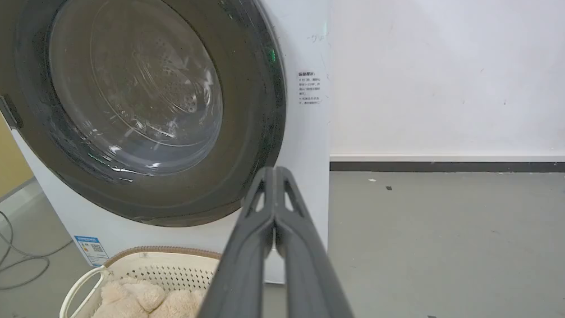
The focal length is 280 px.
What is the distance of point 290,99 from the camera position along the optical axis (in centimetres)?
39.4

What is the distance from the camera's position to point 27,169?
38.83 inches

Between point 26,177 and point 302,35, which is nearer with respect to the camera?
point 302,35

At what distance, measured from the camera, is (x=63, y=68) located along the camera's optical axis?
1.429 ft

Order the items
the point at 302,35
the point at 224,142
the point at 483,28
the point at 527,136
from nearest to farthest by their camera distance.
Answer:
the point at 302,35 → the point at 224,142 → the point at 483,28 → the point at 527,136

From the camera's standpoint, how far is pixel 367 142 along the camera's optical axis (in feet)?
3.179

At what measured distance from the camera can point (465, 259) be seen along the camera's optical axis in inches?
26.59

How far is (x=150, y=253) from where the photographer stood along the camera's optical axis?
564 millimetres

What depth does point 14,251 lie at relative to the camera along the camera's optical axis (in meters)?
0.781

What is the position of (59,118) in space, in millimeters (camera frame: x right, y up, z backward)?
(-390, 70, -453)

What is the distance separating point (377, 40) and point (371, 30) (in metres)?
0.034

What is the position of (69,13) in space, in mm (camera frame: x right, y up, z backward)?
(-318, 218, -385)

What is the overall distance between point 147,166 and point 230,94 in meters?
0.248

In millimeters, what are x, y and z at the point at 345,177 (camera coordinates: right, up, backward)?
(231, -67, -1019)

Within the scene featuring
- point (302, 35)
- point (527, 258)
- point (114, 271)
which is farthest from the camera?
point (527, 258)

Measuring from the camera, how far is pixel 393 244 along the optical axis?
2.407ft

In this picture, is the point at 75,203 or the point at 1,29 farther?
the point at 75,203

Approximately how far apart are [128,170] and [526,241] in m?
0.962

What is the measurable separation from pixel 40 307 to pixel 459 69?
129.5cm

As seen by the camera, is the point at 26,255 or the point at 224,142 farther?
the point at 26,255

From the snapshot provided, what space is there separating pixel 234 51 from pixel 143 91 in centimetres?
22.6

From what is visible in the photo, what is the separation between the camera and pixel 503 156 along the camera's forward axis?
3.093 ft

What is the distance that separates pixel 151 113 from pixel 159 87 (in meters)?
0.056
